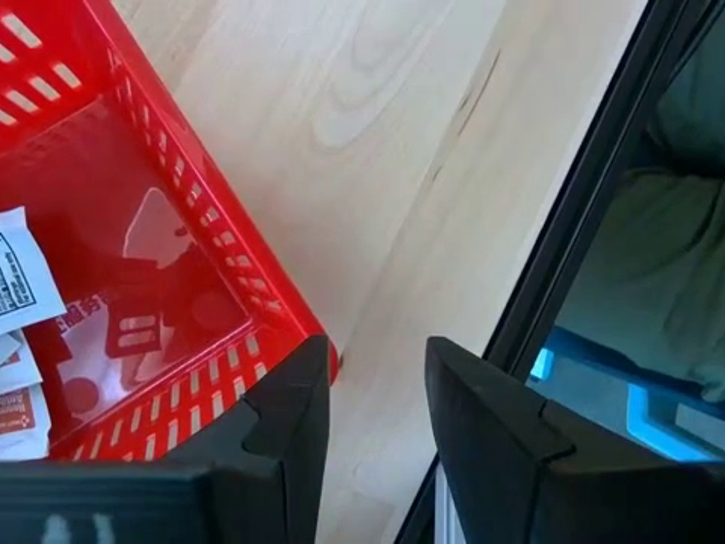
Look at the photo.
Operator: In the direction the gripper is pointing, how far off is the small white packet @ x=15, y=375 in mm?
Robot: 29 millimetres
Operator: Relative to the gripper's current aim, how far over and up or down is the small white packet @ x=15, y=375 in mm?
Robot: 107 millimetres to the left; 22 millimetres down
